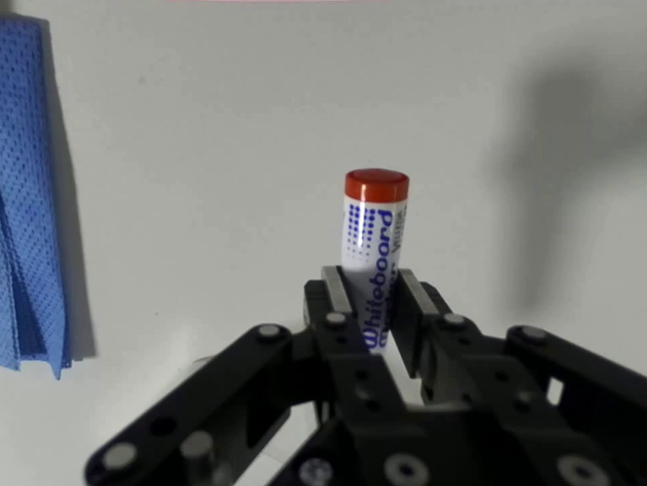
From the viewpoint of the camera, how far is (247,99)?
0.674 ft

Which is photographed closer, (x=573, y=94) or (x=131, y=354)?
(x=573, y=94)

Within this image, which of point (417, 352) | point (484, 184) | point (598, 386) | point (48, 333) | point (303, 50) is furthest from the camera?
point (48, 333)

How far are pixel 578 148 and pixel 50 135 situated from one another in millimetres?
230

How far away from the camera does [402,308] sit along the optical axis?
15.7cm

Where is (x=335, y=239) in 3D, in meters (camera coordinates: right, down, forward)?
(0.005, -0.002, 0.242)

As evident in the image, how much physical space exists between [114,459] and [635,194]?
0.240 metres

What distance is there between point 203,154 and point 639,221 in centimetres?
20.3

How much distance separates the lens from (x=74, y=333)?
272mm

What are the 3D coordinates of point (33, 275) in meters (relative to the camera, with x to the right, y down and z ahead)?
(-0.149, 0.017, 0.243)

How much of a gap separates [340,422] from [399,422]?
0.010m

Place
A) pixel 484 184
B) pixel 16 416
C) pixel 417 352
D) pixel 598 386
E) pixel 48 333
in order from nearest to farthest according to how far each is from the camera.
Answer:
pixel 598 386
pixel 417 352
pixel 484 184
pixel 48 333
pixel 16 416

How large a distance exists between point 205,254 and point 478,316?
0.482 feet

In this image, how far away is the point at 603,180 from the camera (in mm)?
229

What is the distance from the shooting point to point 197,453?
0.083 m

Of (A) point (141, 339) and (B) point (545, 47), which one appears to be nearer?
(B) point (545, 47)

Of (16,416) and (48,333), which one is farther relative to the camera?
(16,416)

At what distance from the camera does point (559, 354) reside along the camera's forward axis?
0.385 ft

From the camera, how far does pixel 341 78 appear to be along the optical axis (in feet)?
0.665

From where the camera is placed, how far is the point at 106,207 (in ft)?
0.754

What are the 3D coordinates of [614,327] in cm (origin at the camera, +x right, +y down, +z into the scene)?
(15.3, 4.5, 27.3)

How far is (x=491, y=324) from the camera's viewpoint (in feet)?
0.890
